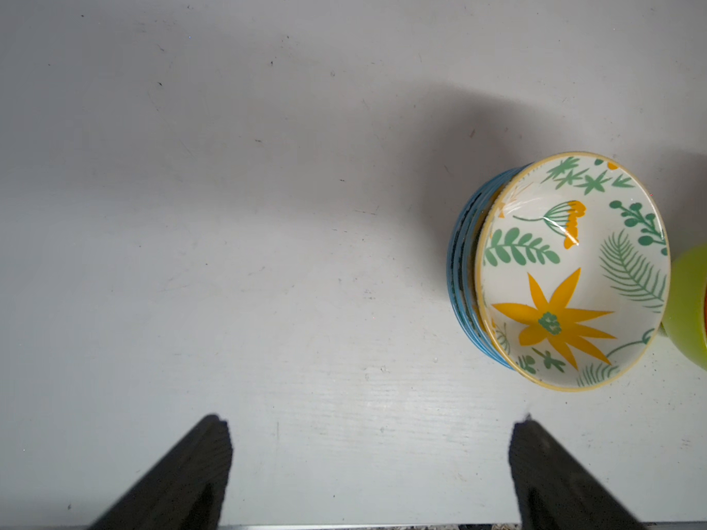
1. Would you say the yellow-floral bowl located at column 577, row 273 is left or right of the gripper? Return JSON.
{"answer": "right"}
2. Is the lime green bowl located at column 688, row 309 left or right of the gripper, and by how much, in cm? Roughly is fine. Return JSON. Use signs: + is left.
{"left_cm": -24}
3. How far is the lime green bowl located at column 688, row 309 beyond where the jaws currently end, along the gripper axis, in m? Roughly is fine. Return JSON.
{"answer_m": 0.15}
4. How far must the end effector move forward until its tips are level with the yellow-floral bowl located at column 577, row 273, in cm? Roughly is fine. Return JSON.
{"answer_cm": 14}
